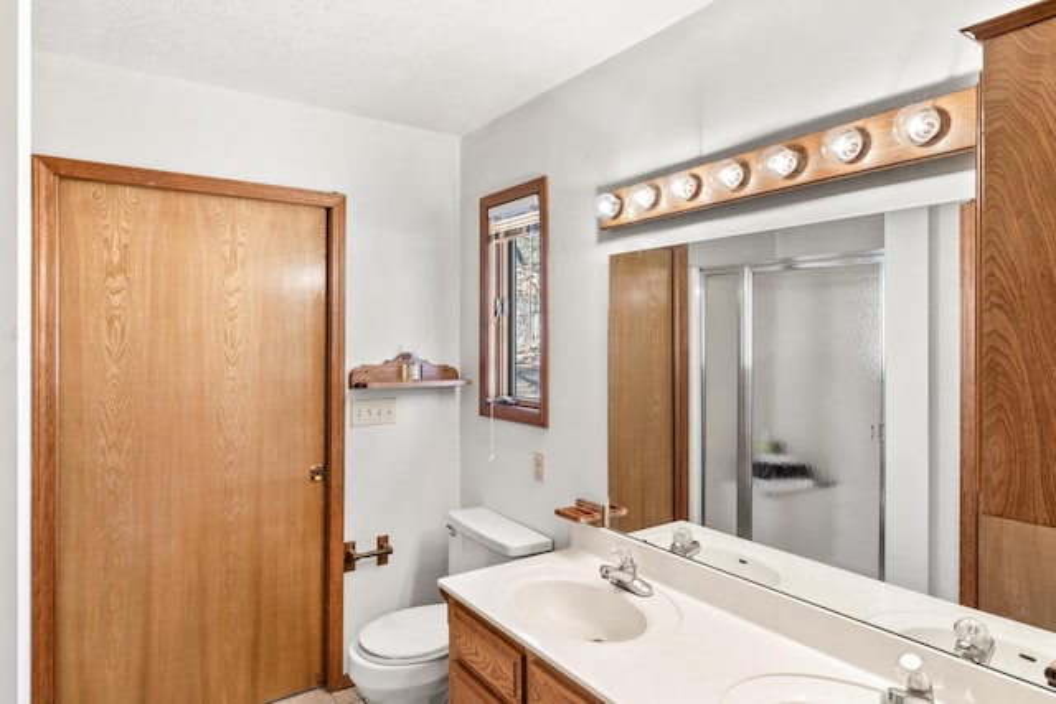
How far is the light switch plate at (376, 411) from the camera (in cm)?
250.0
